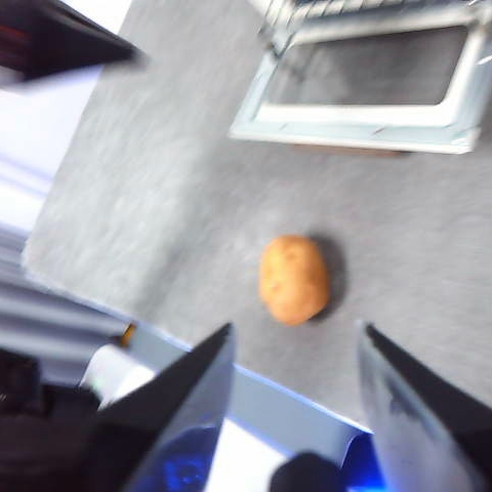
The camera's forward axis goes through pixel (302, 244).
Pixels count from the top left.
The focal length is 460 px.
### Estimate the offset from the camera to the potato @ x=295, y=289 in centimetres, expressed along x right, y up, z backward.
(-0.6, -4.1, -41.3)

